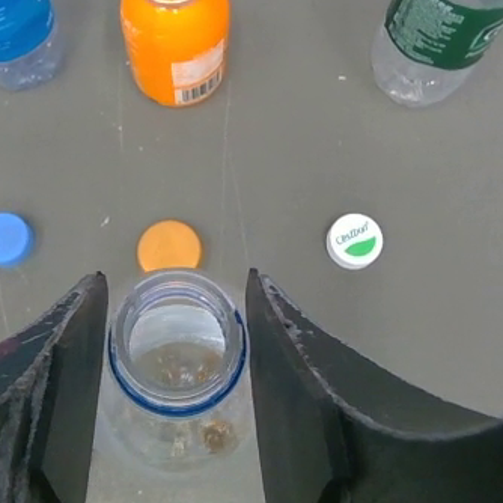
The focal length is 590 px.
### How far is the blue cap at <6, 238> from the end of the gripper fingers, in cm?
24.0 cm.

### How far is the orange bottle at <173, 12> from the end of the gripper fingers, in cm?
20.9 cm.

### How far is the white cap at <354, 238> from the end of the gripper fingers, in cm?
23.2 cm.

